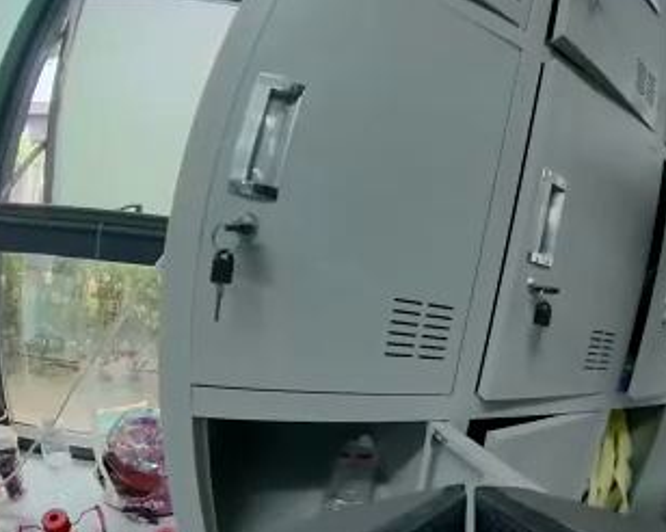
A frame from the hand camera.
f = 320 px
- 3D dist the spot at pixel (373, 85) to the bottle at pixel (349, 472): 20.5 inches
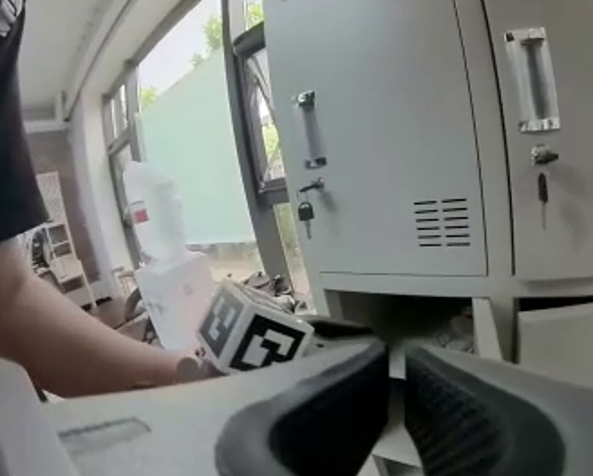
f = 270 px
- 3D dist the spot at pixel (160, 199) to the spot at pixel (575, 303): 58.8 inches
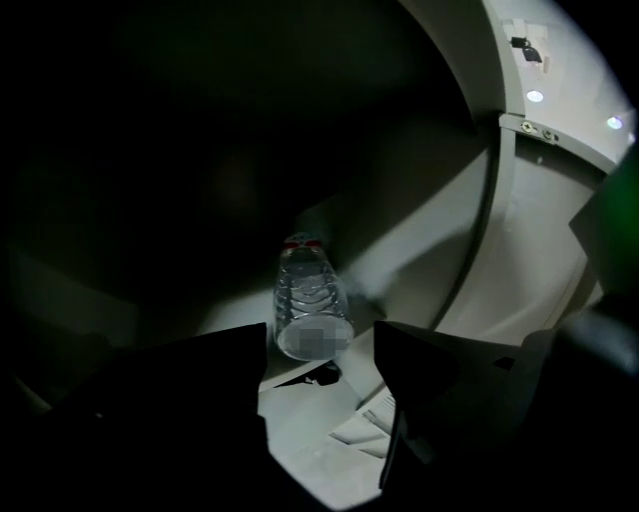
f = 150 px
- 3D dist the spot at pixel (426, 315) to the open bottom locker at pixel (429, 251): 2.4 inches
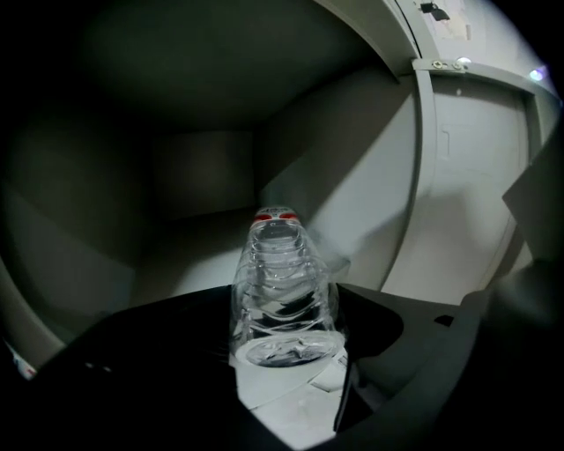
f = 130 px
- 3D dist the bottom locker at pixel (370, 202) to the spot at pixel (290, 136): 6.8 inches
